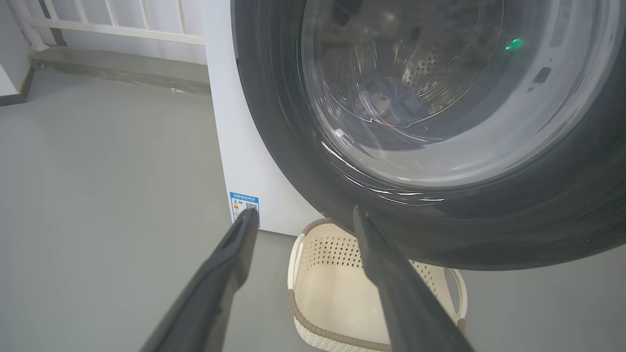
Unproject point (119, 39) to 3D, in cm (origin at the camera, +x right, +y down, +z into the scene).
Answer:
(-89.1, -61.2, 107.5)

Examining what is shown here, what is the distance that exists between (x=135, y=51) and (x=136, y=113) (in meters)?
0.386

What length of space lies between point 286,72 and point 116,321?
528mm

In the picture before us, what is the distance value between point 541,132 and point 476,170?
0.104 metres

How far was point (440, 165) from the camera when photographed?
420 mm

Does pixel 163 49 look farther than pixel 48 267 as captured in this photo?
Yes

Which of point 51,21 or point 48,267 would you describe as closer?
point 48,267

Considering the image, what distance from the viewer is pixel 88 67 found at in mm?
1034

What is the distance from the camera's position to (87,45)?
3.644ft

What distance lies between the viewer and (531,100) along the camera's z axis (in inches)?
13.37

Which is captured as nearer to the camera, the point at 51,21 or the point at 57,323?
the point at 57,323

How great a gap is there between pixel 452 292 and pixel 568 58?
0.400m

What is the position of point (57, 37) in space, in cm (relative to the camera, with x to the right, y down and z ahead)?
(-123.0, -64.8, 108.6)

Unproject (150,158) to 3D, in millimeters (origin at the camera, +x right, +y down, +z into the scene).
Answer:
(-526, -42, 779)

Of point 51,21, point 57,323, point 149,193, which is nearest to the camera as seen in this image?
point 57,323

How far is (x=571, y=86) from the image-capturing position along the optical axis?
0.310m

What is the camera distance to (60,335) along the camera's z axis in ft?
1.279

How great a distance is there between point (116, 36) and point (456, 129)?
1.434 meters

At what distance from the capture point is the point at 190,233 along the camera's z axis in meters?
0.584

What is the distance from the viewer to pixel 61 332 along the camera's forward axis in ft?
1.293

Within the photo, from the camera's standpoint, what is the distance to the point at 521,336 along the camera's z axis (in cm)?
46.3

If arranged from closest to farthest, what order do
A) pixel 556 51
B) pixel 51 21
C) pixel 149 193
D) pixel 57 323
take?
pixel 556 51 < pixel 57 323 < pixel 149 193 < pixel 51 21

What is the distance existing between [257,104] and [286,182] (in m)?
0.175
